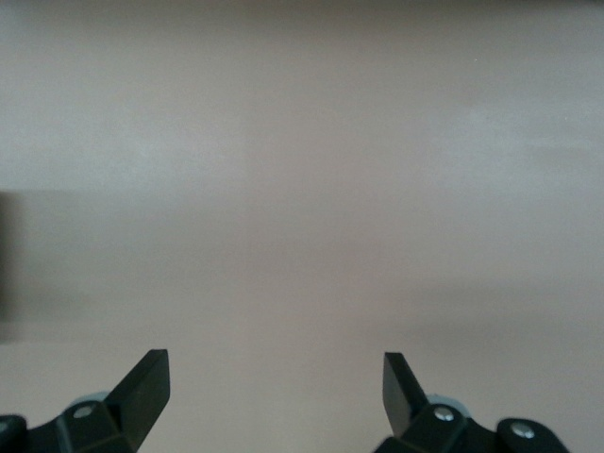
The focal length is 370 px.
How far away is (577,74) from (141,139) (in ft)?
2.282

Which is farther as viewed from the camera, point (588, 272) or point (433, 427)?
point (588, 272)

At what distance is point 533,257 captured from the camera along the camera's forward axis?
579mm

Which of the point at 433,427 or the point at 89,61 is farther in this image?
the point at 89,61

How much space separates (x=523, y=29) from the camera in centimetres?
56.6

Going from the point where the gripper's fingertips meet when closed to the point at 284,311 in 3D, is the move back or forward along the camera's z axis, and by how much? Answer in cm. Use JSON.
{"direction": "forward", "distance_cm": 42.3}

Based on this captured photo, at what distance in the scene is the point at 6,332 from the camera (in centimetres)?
59.3

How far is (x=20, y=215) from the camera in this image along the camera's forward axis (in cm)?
58.6

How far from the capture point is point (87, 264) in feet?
1.928

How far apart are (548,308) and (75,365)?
0.773 m

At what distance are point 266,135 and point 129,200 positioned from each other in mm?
243

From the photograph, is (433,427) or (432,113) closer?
(433,427)

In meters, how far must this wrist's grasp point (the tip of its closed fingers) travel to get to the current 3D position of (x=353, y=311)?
0.437

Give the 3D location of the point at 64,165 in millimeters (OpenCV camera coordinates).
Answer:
(-386, -100, 582)

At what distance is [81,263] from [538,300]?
739 millimetres

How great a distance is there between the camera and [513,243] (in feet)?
1.898

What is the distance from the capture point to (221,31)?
571mm

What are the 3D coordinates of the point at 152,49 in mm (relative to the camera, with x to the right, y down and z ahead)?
(-241, -283, 573)

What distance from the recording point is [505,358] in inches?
23.02

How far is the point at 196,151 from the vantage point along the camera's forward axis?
579 mm

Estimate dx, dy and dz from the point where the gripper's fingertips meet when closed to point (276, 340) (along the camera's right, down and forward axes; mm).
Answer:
(-35, 121, 424)

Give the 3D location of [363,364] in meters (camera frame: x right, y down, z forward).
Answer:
(0.096, 0.221, 0.588)

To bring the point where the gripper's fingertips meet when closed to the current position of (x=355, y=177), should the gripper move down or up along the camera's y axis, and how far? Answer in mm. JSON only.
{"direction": "up", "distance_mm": 139}

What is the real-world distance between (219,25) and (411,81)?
31.6cm

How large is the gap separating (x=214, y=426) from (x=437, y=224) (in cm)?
48.8
